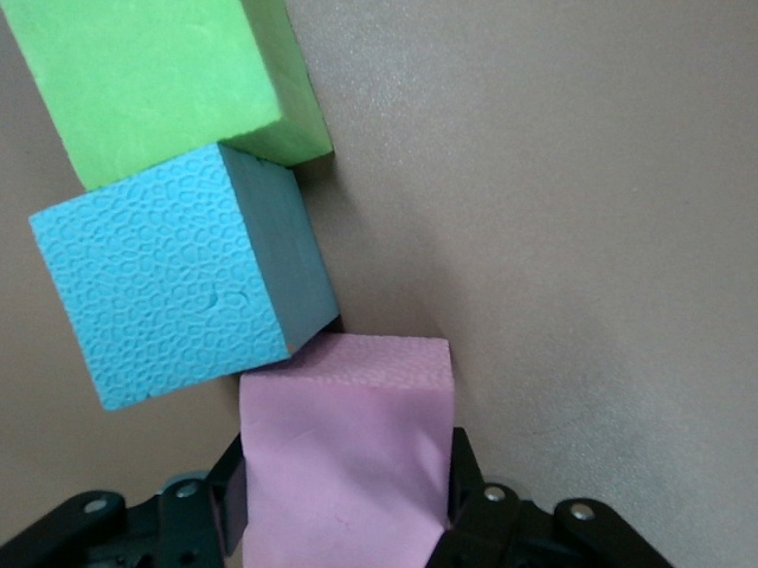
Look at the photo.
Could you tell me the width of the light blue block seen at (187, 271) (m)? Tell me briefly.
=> Maybe 0.079 meters.
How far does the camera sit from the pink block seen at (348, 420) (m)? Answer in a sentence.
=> The depth is 0.123 meters.
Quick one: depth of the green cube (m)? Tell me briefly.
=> Looks like 0.117 meters.
